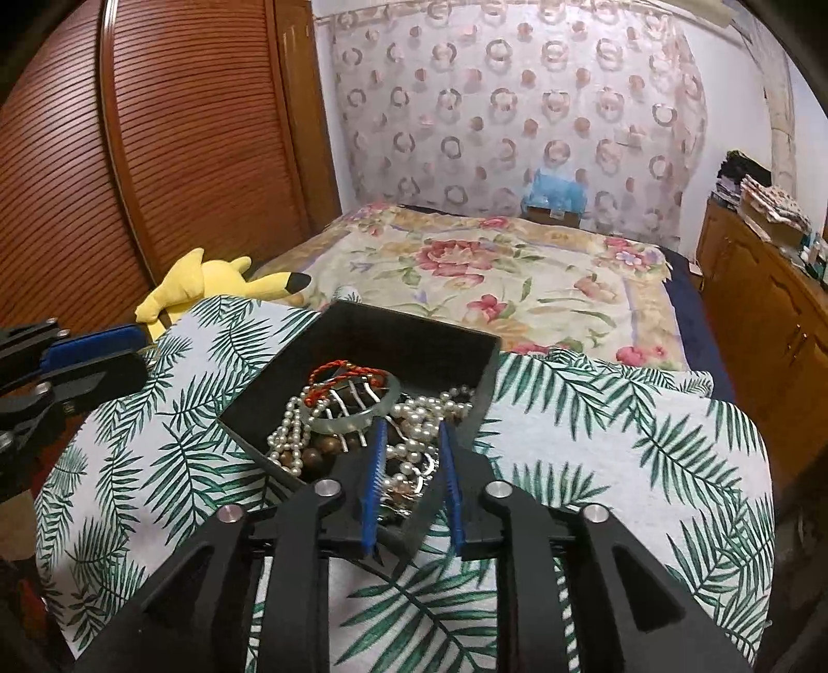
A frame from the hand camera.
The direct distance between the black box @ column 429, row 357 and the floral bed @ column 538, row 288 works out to 730 mm.
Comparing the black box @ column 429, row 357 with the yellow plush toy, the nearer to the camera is the black box.
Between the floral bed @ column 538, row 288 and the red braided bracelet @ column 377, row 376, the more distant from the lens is the floral bed.
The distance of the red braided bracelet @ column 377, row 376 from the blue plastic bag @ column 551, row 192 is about 1818 mm.
